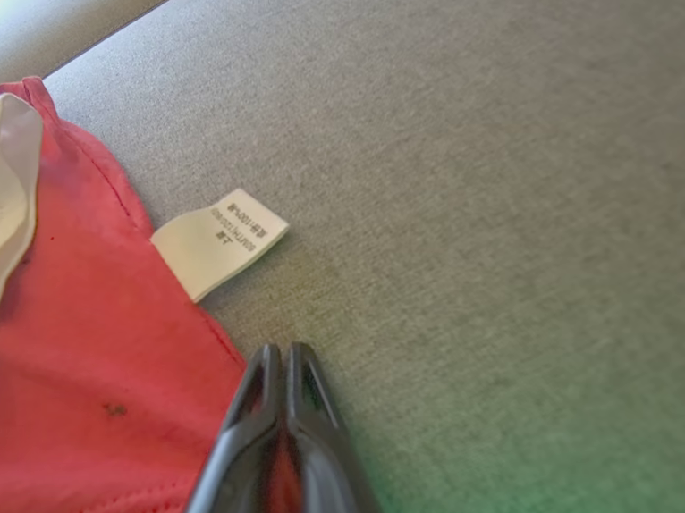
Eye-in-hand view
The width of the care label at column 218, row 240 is 1.2 inches.
